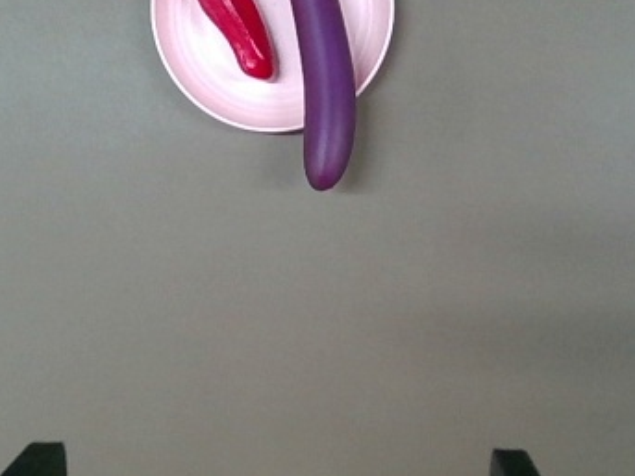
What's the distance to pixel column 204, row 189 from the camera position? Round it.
63 cm

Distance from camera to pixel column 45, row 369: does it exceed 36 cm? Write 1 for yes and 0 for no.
1

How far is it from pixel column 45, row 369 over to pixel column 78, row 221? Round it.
14 cm

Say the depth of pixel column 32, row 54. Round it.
62 cm

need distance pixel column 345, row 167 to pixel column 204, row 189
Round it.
14 cm

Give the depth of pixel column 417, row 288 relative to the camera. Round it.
62 cm

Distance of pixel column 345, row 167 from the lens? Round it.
56 cm

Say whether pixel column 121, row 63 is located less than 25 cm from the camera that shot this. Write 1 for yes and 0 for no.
0

